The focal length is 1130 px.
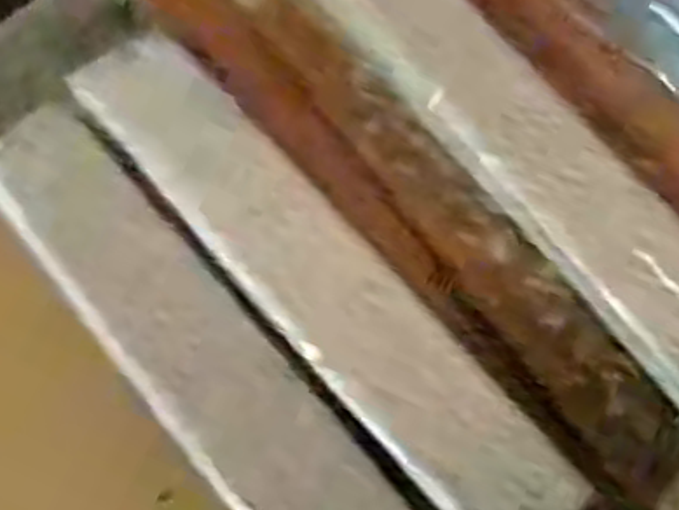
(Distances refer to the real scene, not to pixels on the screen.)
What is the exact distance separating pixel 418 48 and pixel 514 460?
0.265 m

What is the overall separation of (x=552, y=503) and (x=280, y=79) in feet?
1.023

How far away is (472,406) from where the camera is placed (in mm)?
585

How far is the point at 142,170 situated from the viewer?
0.628 meters

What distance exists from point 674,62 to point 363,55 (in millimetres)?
213

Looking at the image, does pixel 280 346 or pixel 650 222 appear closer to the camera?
pixel 280 346

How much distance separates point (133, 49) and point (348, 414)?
0.275 m

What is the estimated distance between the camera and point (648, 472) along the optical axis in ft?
1.976

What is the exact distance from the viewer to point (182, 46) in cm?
71.1

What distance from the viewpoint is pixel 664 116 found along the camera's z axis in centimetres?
72.9

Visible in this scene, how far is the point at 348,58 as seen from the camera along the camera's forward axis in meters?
0.702

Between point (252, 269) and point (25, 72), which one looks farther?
point (25, 72)

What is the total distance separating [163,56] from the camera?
27.59 inches

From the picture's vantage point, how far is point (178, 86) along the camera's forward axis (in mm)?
686

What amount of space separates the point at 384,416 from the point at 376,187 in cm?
16.2

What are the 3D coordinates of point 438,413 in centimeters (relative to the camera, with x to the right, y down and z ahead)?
(5.2, 8.2, 58.4)

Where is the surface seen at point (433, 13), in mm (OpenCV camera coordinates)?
(58, -149, 688)

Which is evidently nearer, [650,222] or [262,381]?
[262,381]

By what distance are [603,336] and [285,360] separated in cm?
18.3

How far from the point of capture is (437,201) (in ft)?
2.231

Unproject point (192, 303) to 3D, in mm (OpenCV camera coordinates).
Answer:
(-76, 25, 595)
